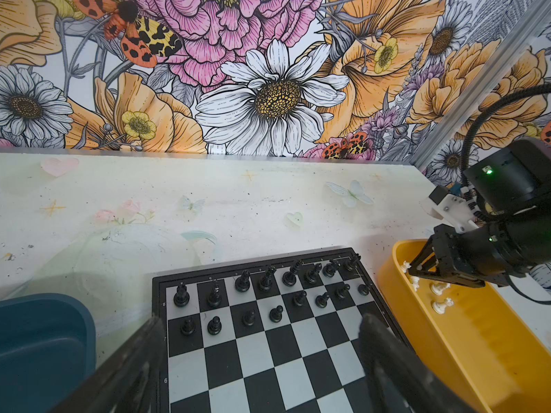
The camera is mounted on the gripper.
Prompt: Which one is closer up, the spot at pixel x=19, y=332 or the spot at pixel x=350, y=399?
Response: the spot at pixel x=19, y=332

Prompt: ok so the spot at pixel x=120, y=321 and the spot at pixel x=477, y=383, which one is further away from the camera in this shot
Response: the spot at pixel x=477, y=383

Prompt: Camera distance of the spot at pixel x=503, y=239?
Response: 0.297 metres

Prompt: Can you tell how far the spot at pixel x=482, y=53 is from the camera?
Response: 0.608 metres

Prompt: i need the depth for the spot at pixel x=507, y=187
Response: 0.279 metres

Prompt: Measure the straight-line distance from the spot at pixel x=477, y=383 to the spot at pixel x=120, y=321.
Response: 0.473 metres

